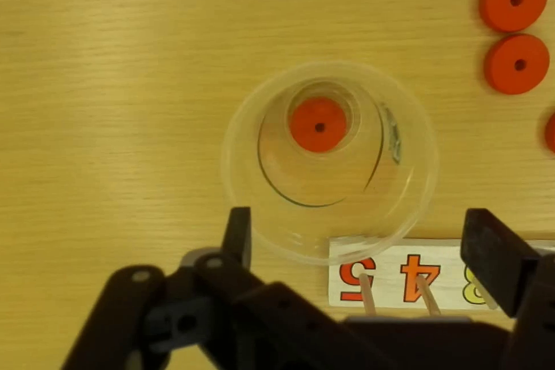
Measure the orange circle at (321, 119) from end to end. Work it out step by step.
Real size ≈ 3.5 cm
Edges: (297, 144), (338, 104)
Size in the image = √((338 - 297)² + (144 - 104)²) = 57 px
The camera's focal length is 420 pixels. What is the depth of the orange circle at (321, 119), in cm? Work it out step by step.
Depth = focal length × real size / size in the image = 420 × 3.5 / 57 = 25.8 cm
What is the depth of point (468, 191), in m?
0.298
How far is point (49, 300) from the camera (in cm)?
34.5
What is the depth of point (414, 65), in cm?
27.2
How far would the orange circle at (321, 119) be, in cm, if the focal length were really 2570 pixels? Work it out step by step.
Depth = focal length × real size / size in the image = 2570 × 3.5 / 57 = 157.8 cm
